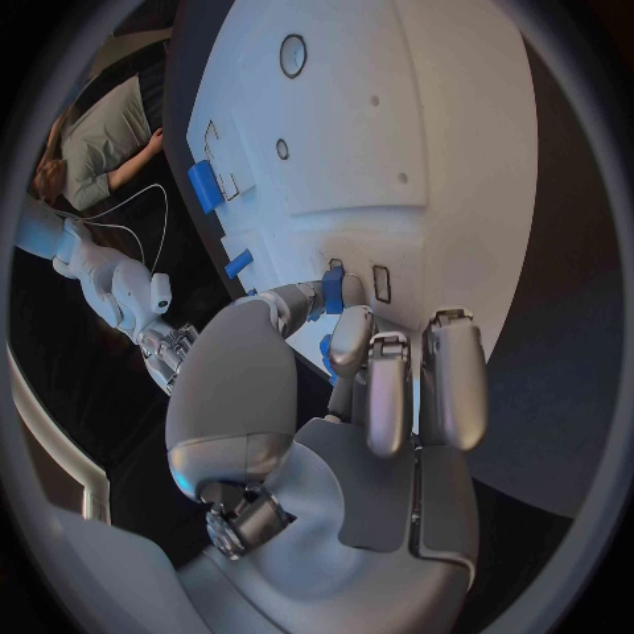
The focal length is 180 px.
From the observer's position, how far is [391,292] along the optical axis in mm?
113

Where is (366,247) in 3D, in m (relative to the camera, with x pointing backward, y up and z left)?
(-0.107, 0.035, -0.030)

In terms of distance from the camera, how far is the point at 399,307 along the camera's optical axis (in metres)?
0.114

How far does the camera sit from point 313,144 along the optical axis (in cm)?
8.8

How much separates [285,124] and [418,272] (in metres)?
0.113

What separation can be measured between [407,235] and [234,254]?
276 millimetres

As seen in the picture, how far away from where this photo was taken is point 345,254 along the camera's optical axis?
12.3 cm

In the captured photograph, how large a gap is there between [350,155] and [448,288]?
81 mm

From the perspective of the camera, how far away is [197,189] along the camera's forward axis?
18.6 centimetres

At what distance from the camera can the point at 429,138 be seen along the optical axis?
0.054 metres

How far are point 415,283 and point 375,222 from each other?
0.123 ft

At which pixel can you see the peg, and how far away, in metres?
(334, 285), 0.129 metres

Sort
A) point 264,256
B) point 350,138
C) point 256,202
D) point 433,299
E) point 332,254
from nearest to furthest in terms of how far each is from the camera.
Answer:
point 350,138 → point 433,299 → point 332,254 → point 256,202 → point 264,256

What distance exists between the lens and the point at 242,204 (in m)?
0.192

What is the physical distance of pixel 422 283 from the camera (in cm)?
9.6

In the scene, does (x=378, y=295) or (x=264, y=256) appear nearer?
(x=378, y=295)

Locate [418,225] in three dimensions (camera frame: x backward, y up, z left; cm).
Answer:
(-8.2, 3.9, -5.3)

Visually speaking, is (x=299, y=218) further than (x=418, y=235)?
Yes
